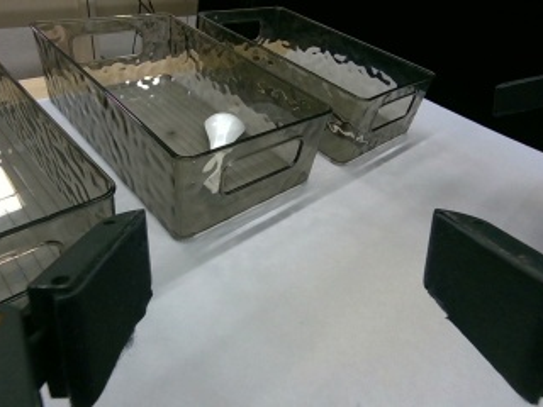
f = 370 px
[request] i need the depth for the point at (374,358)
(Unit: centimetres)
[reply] Its depth is about 23.2 centimetres.
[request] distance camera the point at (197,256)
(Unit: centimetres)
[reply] 26.6 centimetres, roughly.
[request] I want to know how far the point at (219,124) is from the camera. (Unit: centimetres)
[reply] Estimated at 36.7 centimetres.
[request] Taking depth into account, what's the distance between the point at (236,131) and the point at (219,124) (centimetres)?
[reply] Looks like 1.8 centimetres.
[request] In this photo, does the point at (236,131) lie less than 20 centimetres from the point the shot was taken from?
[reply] No
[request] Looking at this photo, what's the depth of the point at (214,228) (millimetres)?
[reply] I'd say 290 millimetres.
